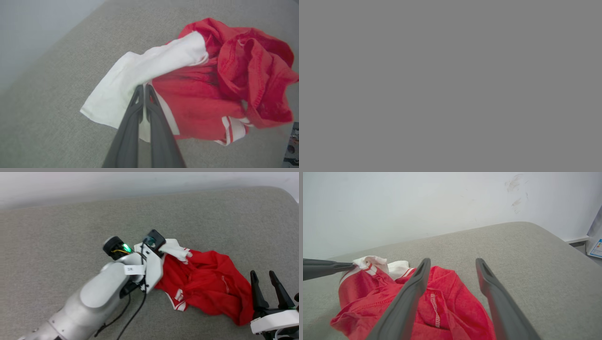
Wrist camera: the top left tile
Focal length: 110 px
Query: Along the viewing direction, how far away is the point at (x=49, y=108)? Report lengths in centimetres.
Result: It's 19.1cm away.
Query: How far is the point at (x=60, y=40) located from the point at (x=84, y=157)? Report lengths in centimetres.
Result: Close to 26.4cm.
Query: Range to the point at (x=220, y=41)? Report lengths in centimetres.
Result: Somewhere near 17.6cm.
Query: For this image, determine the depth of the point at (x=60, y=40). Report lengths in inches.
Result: That's 10.6in.
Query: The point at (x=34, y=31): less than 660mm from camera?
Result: yes
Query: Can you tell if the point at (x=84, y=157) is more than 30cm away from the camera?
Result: no
